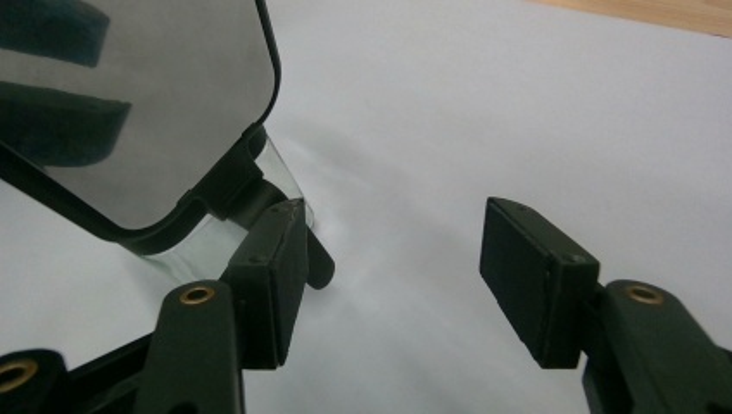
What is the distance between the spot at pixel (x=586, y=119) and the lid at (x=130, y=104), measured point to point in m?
0.220
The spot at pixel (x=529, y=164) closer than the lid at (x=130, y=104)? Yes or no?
No.
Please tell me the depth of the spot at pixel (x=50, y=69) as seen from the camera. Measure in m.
0.068
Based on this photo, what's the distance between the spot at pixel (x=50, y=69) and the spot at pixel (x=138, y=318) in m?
0.171
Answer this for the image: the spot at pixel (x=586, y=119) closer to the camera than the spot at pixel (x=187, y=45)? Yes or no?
No.
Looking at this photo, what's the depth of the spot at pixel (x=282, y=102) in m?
0.284
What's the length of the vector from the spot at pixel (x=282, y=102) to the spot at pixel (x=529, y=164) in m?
0.181
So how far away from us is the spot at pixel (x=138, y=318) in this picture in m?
0.201
